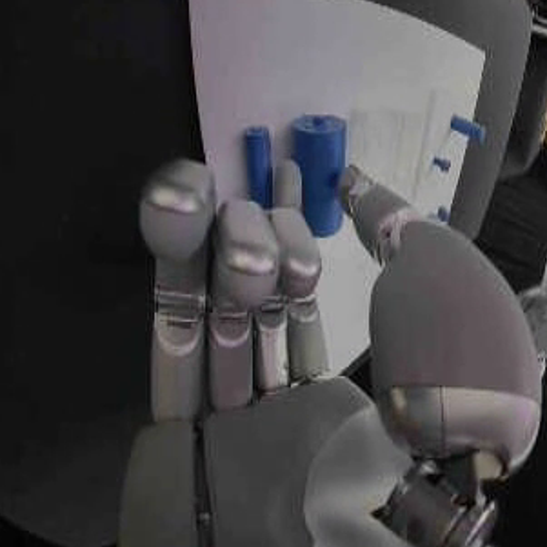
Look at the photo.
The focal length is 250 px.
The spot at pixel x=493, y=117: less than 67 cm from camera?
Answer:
yes
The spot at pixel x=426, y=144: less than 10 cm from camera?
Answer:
no
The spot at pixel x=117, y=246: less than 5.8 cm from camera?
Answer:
no
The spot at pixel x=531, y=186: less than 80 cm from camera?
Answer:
no
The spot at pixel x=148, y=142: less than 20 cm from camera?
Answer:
yes
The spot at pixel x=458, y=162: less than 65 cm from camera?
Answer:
yes
